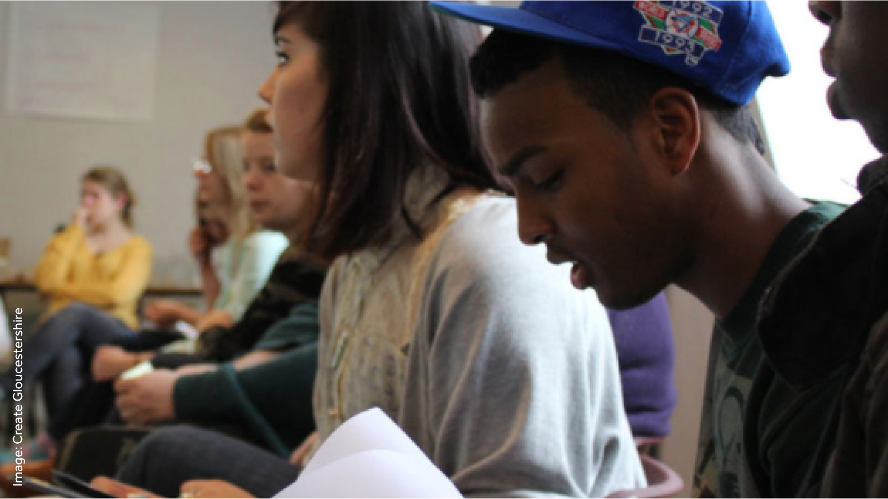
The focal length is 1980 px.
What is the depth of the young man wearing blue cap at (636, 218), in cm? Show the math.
Edges: (567, 0), (760, 496)
True span ≈ 36.1 cm
Span in the image = √((760 − 567)² + (496 − 0)²) = 532 px
Distance = focal length × true span ÷ span in the image = 1980 × 36.1 ÷ 532 = 134.4 cm
